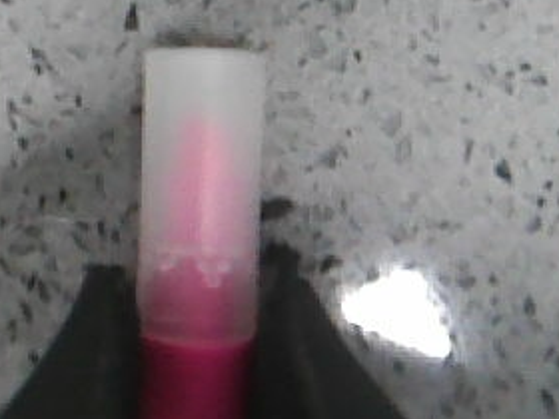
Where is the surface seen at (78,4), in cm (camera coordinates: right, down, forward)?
(-2.6, -2.7, 12.6)

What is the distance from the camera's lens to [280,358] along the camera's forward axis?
0.323 feet

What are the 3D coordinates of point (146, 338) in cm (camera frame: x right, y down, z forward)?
(-1.5, 1.4, 11.1)

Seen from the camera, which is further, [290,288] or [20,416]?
[290,288]

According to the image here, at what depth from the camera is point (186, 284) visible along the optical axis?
11.0 centimetres

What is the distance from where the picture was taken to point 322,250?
0.436ft

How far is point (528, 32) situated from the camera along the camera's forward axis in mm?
132

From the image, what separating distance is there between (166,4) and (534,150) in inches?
2.07

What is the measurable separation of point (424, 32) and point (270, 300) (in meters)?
0.044

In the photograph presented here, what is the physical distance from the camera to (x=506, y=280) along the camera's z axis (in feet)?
0.445

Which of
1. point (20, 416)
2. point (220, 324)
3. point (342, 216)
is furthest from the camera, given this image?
point (342, 216)

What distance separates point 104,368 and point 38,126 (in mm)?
45

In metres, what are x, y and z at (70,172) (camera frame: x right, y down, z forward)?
(-0.027, -0.005, 0.128)

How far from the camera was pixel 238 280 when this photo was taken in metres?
0.112

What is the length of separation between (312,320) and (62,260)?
0.131 ft

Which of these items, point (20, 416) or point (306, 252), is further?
point (306, 252)

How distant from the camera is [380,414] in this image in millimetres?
90

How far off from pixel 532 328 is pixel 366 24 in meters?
0.046

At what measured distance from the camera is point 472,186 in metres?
0.134

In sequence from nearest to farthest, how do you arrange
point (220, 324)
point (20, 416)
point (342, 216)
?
1. point (20, 416)
2. point (220, 324)
3. point (342, 216)

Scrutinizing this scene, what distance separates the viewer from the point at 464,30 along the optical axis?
0.132 meters

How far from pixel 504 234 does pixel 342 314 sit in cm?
2.4
